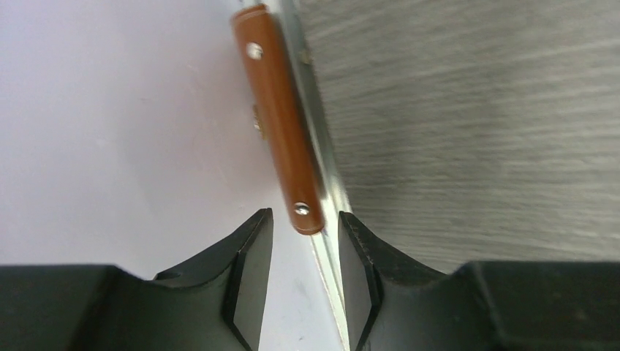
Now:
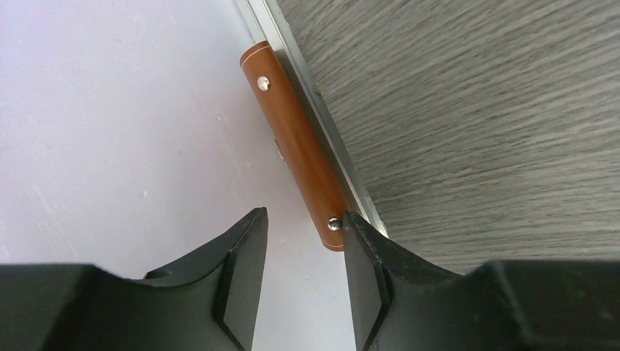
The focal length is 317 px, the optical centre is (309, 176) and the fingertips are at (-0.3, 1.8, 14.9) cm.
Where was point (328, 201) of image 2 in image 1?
[300, 183]
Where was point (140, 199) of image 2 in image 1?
[93, 146]
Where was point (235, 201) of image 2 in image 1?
[198, 161]
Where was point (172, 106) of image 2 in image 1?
[139, 45]
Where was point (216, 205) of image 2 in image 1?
[179, 164]
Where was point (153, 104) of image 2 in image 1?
[117, 39]
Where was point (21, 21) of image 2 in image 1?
out of view
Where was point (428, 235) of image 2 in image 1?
[391, 226]
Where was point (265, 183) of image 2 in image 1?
[233, 147]
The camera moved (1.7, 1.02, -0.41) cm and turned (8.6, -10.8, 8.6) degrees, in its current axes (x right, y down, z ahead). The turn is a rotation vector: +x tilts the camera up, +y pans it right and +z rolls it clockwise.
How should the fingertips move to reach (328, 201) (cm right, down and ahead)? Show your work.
Same point in image 1: (300, 183)
Lens distortion: small
With the camera's turn undone = (300, 183) rotated by (-8.6, 10.8, -8.6) degrees = (365, 228)
Disparity in x = 365 - 328 = 37 px
Pixels from centre = 365 - 309 = 56 px
Depth = (focal length × move right - pixels from centre × move ahead) / disparity = (317 × 1.7 - 56 × (-0.41)) / 37 = (538.9 - (-22.96)) / 37 = 561.86 / 37 = 15.2 cm
Right of the camera = (x - centre x) × depth / focal length = (328 - 309) × 15.2 / 317 = 0.9 cm
Down from the camera = (y - centre y) × depth / focal length = (201 - 176) × 15.2 / 317 = 1.2 cm
Offset = (right, down, depth) - fingertips = (0.9, 1.2, 15.2) - (-0.3, 1.8, 14.9) = (1.2, -0.6, 0.3) cm
Would closing now pinch that exact spot? maybe
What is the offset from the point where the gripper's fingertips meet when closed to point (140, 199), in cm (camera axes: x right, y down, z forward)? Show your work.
Same point in image 1: (93, 146)
Lens distortion: small
With the camera's turn undone = (93, 146) rotated by (-8.6, 10.8, -8.6) degrees = (172, 220)
Disparity in x = 172 - 140 = 32 px
Pixels from centre = 172 - 309 = -137 px
Depth = (focal length × move right - pixels from centre × move ahead) / disparity = (317 × 1.7 - (-137) × (-0.41)) / 32 = (538.9 - 56.17) / 32 = 482.73 / 32 = 15.1 cm
Right of the camera = (x - centre x) × depth / focal length = (140 - 309) × 15.1 / 317 = -8.1 cm
Down from the camera = (y - centre y) × depth / focal length = (199 - 176) × 15.1 / 317 = 1.1 cm
Offset = (right, down, depth) - fingertips = (-8.1, 1.1, 15.1) - (-0.3, 1.8, 14.9) = (-7.8, -0.7, 0.2) cm
Would closing now pinch that exact spot? no
